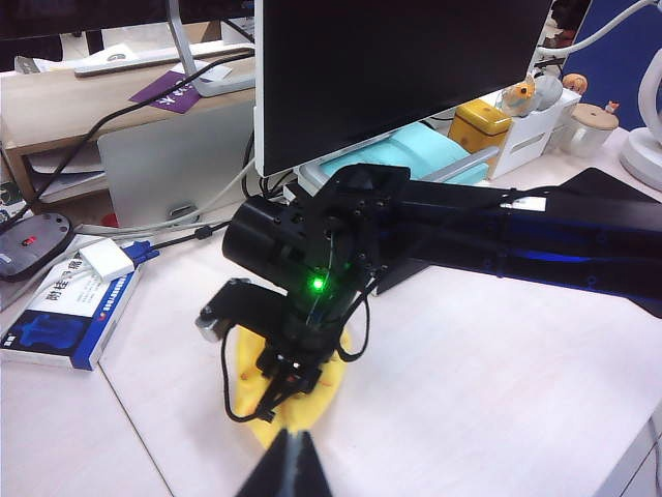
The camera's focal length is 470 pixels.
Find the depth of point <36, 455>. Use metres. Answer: 0.440 metres
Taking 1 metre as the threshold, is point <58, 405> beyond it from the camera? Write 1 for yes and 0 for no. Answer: 0
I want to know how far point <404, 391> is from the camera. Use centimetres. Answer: 53.6 centimetres
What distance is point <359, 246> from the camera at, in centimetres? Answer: 32.2 centimetres
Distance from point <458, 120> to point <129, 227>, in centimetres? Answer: 56.0 centimetres
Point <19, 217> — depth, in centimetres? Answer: 59.0 centimetres
